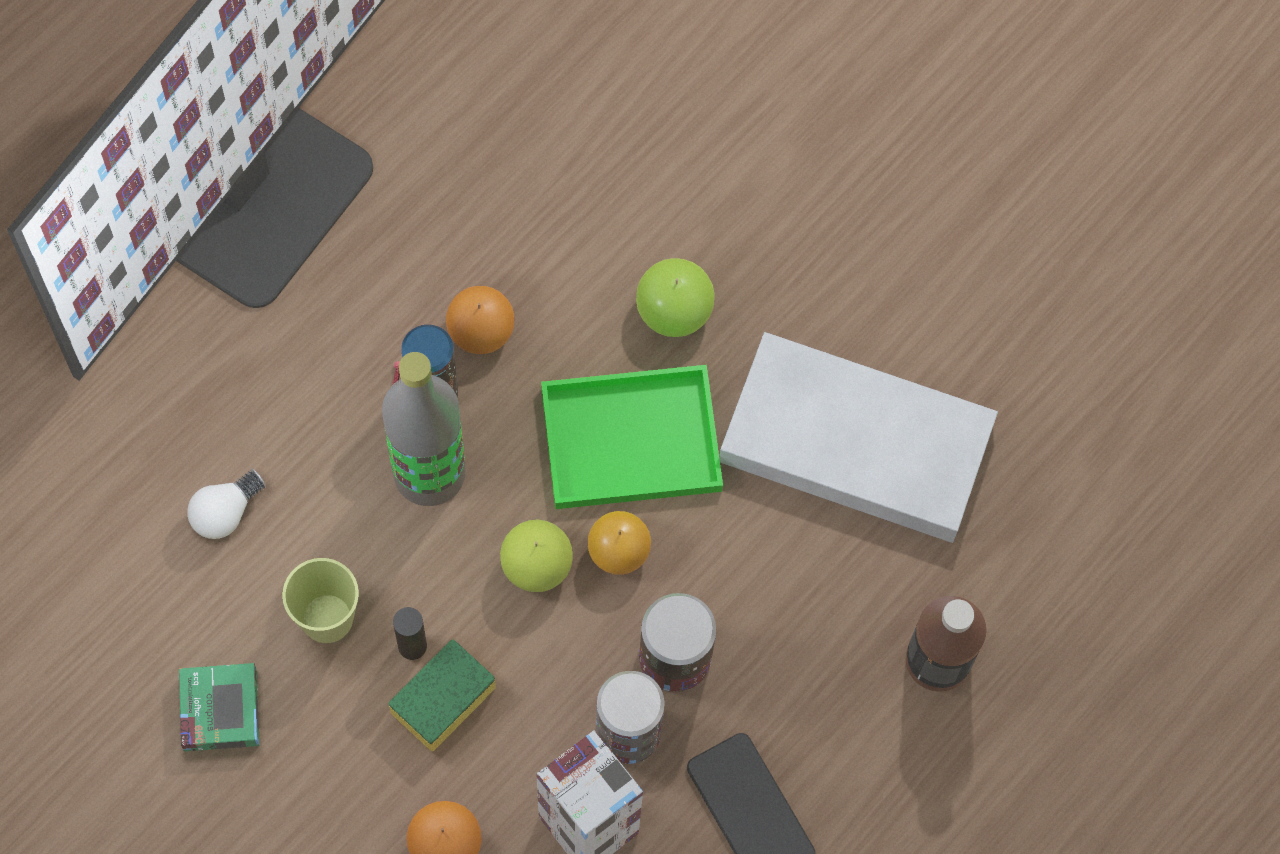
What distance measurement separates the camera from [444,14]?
3177 millimetres

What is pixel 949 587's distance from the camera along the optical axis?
295.9 centimetres

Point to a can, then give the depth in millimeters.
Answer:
[630,715], 2779 millimeters

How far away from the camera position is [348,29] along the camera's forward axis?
3027 millimetres

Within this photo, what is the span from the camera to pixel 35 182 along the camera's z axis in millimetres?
3094

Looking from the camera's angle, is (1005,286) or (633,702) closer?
(633,702)

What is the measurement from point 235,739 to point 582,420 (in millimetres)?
494

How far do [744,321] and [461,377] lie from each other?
0.308 m

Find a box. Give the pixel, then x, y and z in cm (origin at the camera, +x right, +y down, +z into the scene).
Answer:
(219, 707), at (-42.3, 28.2, 287.0)

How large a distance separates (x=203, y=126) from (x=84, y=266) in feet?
0.618

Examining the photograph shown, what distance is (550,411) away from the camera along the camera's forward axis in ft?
9.886

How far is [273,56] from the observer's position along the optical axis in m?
2.883

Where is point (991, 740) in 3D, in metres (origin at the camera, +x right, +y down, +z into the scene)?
(0.357, 0.319, 2.904)

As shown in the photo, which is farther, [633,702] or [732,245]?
[732,245]

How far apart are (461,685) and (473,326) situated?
381 millimetres

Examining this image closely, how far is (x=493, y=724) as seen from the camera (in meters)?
2.898

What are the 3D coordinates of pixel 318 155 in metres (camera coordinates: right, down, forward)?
(-0.349, -0.295, 3.102)

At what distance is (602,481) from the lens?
9.801ft
